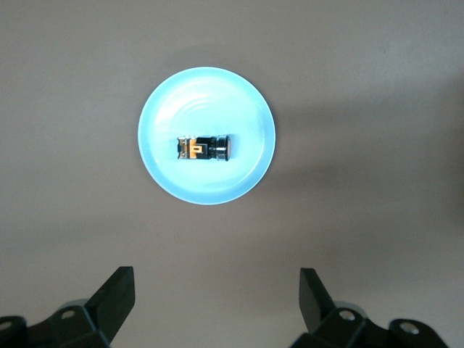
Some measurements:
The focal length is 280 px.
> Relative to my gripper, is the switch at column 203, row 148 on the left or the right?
Left.
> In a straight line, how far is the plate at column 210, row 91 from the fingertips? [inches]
11.0in.
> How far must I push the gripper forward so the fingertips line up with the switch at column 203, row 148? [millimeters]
205mm.
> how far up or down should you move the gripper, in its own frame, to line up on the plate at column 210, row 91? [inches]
6.2in up.
